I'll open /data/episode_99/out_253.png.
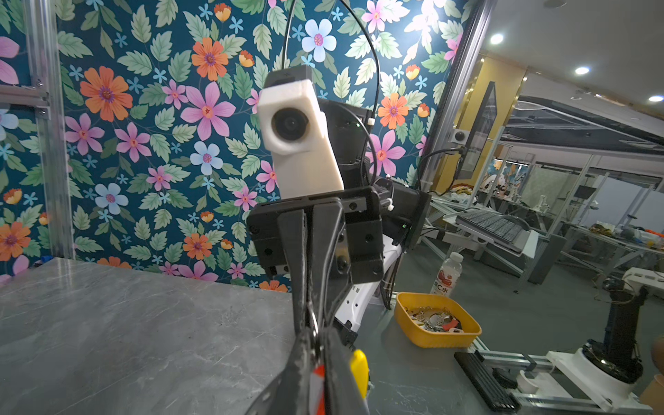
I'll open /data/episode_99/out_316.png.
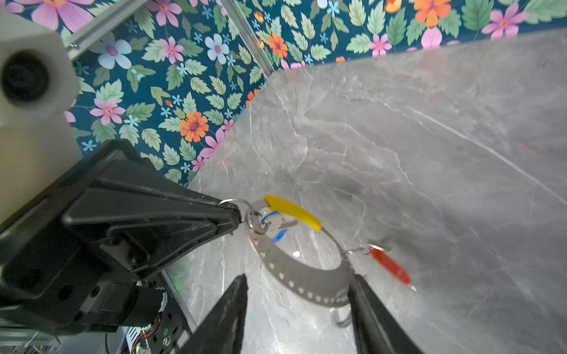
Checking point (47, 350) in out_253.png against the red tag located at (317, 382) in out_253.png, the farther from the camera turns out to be point (47, 350) in out_253.png.
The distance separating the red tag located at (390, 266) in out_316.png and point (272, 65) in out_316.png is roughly 32 inches.
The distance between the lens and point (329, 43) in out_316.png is 25 inches.
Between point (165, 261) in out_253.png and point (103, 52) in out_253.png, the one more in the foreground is point (103, 52) in out_253.png.
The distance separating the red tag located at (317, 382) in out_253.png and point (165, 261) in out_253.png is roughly 34 inches.
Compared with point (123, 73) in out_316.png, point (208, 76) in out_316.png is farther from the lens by 6 inches.
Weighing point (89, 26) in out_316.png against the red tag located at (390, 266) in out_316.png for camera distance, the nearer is the red tag located at (390, 266) in out_316.png.
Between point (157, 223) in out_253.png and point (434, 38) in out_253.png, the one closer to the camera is point (434, 38) in out_253.png.
